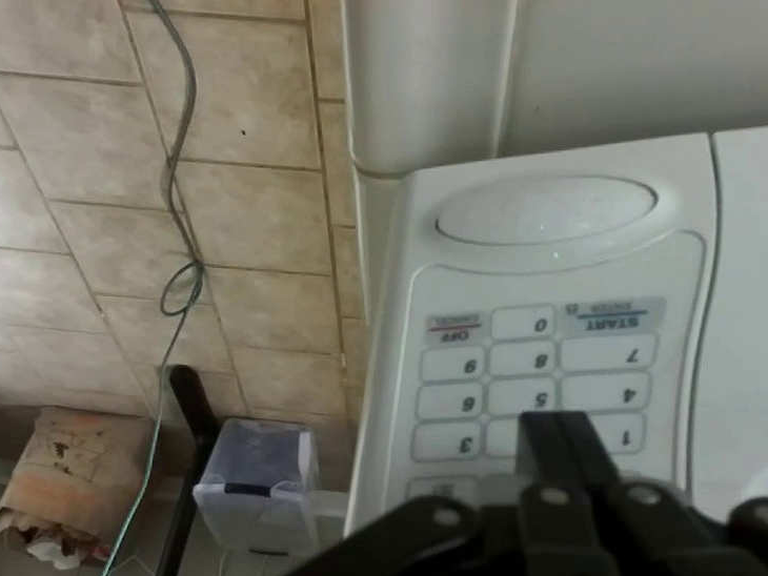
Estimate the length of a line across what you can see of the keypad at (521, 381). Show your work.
Real size ≈ 5.9 cm
Edge pixels: (420, 386), (649, 375)
Apparent size = √((649 - 420)² + (386 - 375)²) = 229 px
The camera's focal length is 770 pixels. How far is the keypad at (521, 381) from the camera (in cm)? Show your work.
Depth = focal length × real size / apparent size = 770 × 5.9 / 229 = 19.8 cm
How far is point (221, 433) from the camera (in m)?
2.383
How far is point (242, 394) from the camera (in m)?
2.267
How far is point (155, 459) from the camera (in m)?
2.520
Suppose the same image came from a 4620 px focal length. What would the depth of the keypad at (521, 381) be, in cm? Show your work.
Depth = focal length × real size / apparent size = 4620 × 5.9 / 229 = 119.0 cm
